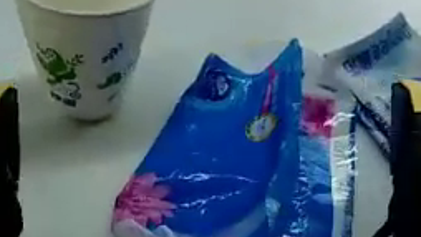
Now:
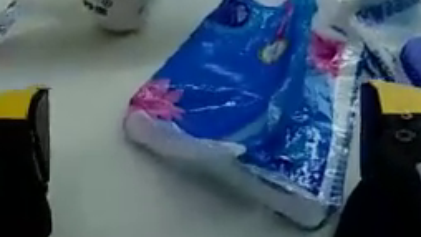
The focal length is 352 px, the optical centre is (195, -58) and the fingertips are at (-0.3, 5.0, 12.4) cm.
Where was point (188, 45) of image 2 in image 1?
[168, 129]
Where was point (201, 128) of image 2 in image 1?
[195, 224]
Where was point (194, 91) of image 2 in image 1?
[182, 183]
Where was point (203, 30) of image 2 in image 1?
[182, 109]
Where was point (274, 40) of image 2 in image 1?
[261, 114]
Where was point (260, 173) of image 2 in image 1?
out of view
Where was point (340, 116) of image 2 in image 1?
[339, 182]
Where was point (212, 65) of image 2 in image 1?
[199, 151]
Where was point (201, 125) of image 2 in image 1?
[194, 221]
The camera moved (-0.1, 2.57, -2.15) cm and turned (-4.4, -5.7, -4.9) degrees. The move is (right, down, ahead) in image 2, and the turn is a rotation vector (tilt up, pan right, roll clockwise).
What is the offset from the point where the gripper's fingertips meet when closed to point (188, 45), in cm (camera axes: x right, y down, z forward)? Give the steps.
Match in image 1: (168, 129)
Lens distortion: too large to triangulate
Depth by eye ≈ 19.5 cm
Right of the camera ≈ -0.4 cm
Down from the camera ≈ 5.9 cm
Offset = (right, down, depth) - fingertips = (-0.4, 5.9, 19.5) - (-0.3, 5.0, 12.4) = (-0.1, 0.9, 7.1) cm
Between the fingers? no
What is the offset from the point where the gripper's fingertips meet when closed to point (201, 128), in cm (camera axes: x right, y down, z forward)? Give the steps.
Match in image 1: (195, 224)
Lens distortion: too large to triangulate
Depth by eye ≈ 13.7 cm
Right of the camera ≈ 0.3 cm
Down from the camera ≈ 8.0 cm
Offset = (right, down, depth) - fingertips = (0.3, 8.0, 13.7) - (-0.3, 5.0, 12.4) = (0.6, 3.0, 1.3) cm
Between the fingers? no
